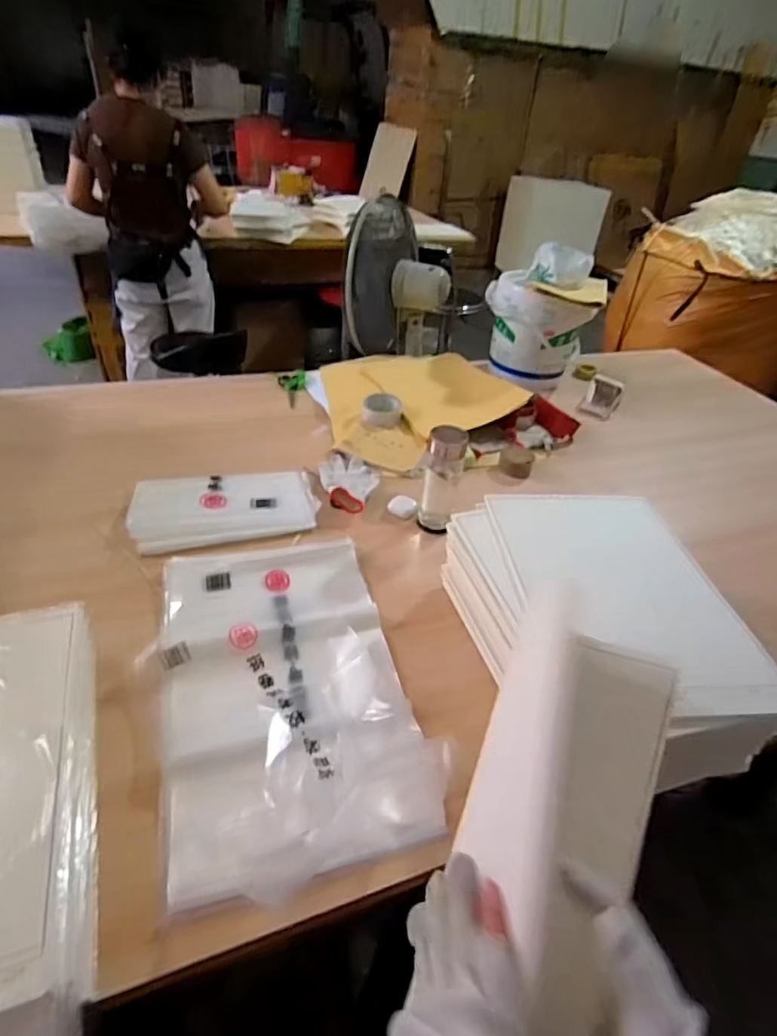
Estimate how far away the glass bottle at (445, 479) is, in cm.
93.6
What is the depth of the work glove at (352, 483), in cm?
106.5
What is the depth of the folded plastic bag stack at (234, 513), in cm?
97.1
